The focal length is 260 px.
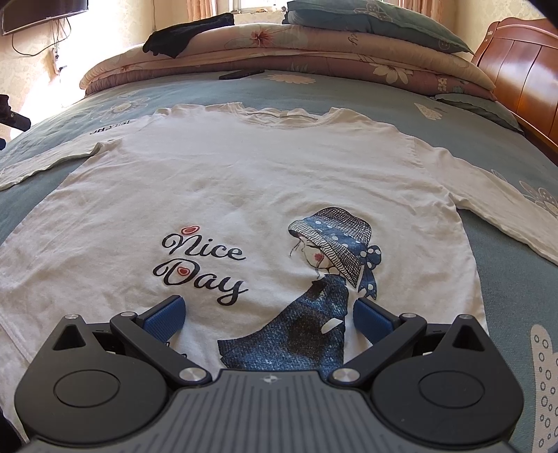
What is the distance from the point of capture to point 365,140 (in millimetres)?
317

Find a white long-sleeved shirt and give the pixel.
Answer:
(243,181)

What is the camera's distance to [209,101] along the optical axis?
1.505ft

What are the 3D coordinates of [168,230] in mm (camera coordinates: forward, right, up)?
(194, -81, 7)

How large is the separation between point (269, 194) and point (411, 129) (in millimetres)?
323

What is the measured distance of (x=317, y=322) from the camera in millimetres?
139

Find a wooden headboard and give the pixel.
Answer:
[523,66]

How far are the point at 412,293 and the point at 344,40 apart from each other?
0.900 metres

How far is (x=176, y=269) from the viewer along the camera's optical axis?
16.6 centimetres

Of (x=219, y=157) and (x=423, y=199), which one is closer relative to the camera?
(x=423, y=199)

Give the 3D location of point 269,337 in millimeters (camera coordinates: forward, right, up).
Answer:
(135, -1, -54)

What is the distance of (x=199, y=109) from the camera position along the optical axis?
42.4cm

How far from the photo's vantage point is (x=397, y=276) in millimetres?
161

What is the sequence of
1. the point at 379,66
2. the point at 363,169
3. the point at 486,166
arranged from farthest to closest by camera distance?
the point at 379,66, the point at 486,166, the point at 363,169

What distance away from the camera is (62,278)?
0.518 feet

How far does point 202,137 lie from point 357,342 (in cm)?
31.5

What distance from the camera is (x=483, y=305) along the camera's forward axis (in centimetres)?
13.6

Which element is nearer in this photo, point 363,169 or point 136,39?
point 363,169

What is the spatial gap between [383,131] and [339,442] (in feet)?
1.293
